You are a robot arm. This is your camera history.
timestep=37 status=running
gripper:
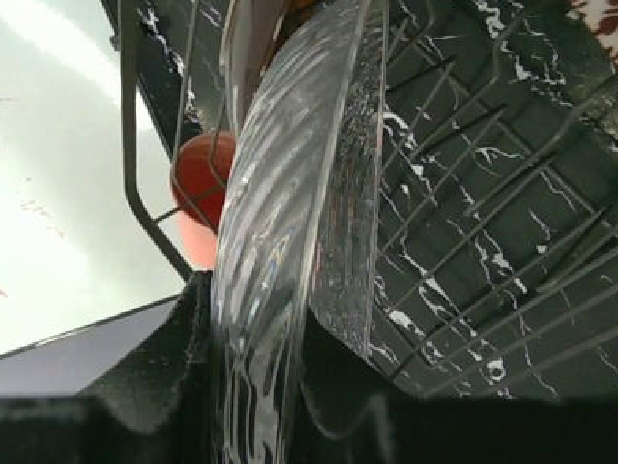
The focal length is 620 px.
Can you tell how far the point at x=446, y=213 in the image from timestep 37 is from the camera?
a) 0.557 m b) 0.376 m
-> b
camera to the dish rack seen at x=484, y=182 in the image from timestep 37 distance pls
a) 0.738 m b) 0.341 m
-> b
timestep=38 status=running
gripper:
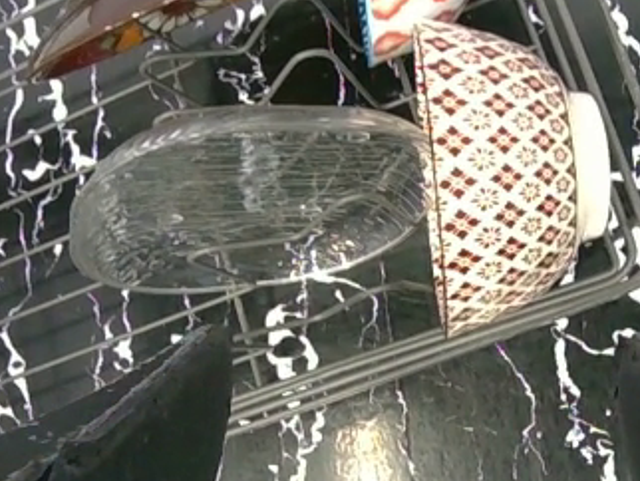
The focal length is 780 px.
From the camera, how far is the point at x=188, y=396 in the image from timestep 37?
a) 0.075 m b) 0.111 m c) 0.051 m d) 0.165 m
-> a
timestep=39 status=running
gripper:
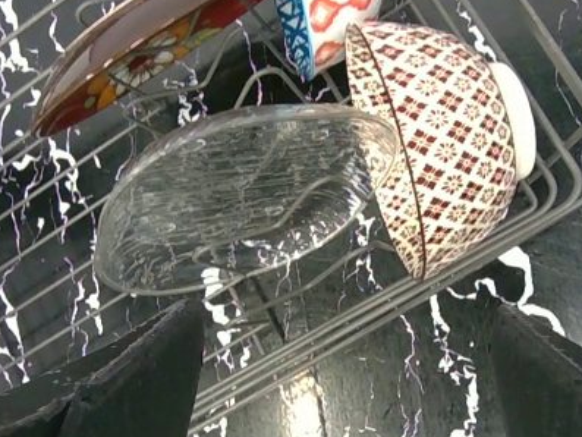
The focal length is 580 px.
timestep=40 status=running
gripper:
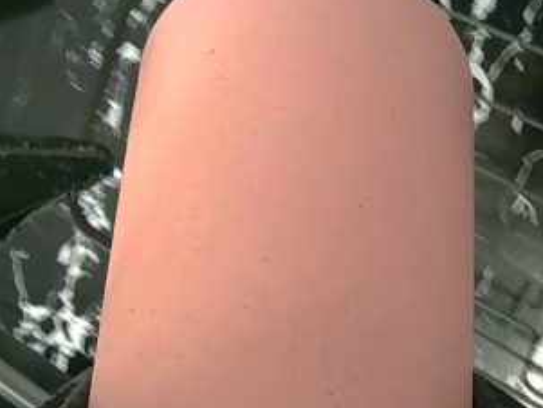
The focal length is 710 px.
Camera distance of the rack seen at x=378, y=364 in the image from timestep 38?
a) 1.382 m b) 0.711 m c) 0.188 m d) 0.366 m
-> d
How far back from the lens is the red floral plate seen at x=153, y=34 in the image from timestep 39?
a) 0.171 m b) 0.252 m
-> b
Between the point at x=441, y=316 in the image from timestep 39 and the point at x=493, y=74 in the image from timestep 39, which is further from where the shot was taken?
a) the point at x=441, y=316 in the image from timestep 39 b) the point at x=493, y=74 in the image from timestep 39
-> a
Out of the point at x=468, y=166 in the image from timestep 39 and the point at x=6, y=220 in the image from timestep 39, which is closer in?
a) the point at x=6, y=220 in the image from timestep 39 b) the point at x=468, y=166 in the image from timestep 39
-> b
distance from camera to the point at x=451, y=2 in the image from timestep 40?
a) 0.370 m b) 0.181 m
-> a
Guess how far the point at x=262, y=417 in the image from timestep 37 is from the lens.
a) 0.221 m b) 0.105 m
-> b
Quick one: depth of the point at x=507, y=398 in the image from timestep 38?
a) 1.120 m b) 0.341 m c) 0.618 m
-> b
